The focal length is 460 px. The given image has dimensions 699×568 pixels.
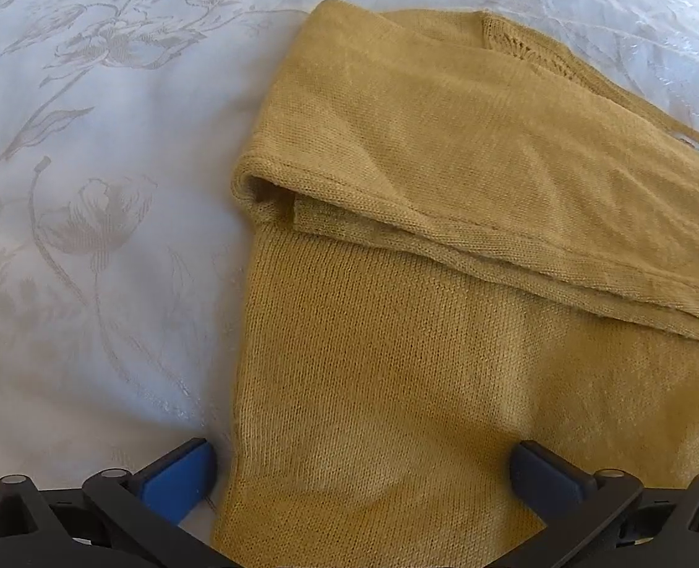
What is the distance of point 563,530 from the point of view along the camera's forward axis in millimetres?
66

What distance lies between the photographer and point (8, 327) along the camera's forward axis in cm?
12.5

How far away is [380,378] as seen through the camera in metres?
0.124

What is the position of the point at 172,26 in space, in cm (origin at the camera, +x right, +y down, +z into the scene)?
(-10.1, -15.0, 22.0)

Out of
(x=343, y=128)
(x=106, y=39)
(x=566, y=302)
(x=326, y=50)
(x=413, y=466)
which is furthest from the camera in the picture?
(x=106, y=39)

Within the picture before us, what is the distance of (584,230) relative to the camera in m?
0.149

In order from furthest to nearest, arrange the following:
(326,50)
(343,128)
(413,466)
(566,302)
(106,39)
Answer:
1. (106,39)
2. (326,50)
3. (343,128)
4. (566,302)
5. (413,466)

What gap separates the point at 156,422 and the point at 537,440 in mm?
108

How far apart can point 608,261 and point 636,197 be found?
4.3 centimetres

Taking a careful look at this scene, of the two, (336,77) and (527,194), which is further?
(336,77)

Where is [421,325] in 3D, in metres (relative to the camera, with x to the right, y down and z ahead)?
(0.021, 0.012, 0.132)

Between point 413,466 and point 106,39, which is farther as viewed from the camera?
point 106,39

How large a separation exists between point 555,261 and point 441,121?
0.069 m

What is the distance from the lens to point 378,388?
12.2 cm

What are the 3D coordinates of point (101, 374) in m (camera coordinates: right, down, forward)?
(-0.074, 0.025, 0.120)

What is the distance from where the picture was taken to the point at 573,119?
0.183 meters

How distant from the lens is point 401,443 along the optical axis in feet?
0.379

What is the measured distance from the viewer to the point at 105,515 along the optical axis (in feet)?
0.233

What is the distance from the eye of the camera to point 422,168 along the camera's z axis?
0.152 metres

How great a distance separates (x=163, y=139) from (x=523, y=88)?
0.161m

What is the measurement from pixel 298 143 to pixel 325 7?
0.387 ft

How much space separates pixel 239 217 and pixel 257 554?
0.349 ft

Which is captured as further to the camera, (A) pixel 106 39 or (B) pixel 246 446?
(A) pixel 106 39
